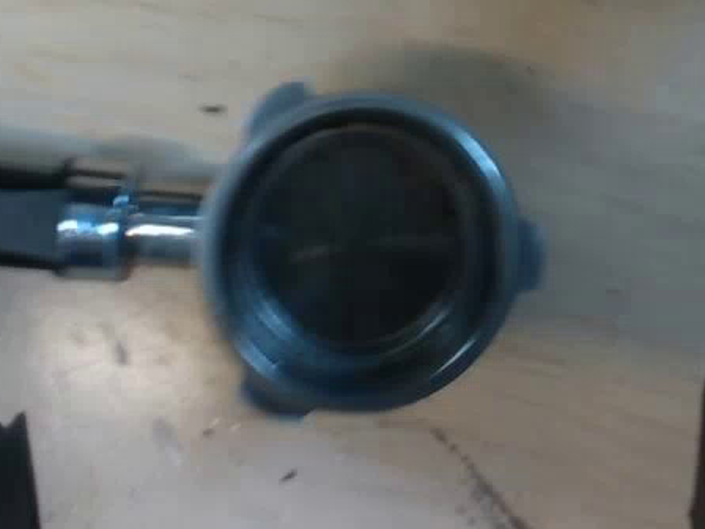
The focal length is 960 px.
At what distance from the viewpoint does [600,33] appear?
0.205 m

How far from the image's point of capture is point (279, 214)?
19.2 cm

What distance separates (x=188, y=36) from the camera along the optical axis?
21.0 cm

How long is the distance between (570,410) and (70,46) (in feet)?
0.448

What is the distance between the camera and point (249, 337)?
0.602ft

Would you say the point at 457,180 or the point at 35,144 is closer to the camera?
the point at 457,180

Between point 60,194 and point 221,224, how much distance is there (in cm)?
3.8

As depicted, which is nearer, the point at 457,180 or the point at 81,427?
the point at 457,180

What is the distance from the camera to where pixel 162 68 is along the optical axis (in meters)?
0.211

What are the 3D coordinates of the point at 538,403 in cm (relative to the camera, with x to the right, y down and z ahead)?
(4.1, 3.1, 21.5)

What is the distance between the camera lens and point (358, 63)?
0.684 feet

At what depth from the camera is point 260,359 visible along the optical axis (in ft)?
0.599

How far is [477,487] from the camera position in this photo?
21.8 centimetres

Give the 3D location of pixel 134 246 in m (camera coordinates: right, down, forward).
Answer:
(-0.045, -0.004, 0.197)

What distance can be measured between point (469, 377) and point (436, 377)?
29 mm

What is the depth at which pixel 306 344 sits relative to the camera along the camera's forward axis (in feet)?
0.630

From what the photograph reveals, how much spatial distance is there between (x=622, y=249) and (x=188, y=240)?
9.3cm

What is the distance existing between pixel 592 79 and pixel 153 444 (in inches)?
5.00

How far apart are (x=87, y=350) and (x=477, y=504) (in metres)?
0.095

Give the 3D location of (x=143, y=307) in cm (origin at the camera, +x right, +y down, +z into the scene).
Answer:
(-4.7, 1.0, 21.7)

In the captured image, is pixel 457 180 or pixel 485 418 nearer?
pixel 457 180
